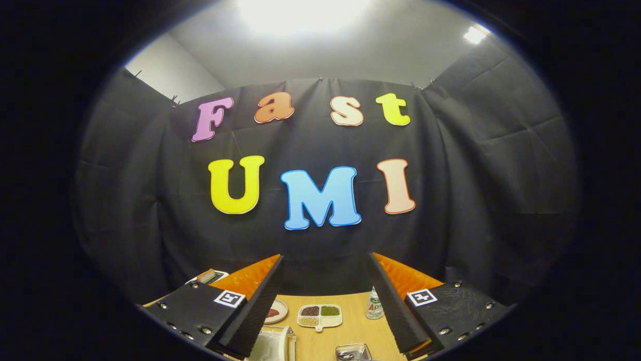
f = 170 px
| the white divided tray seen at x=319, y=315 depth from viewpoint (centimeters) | 41.6 |
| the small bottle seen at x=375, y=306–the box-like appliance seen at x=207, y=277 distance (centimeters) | 59.5 |
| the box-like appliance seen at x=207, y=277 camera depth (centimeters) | 43.2 |
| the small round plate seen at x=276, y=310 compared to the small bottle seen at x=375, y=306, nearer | small bottle |
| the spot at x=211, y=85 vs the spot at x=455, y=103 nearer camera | spot at x=455, y=103 |
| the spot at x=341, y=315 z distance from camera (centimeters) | 40.6 |
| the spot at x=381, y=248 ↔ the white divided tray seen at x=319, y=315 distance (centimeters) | 44.6 |
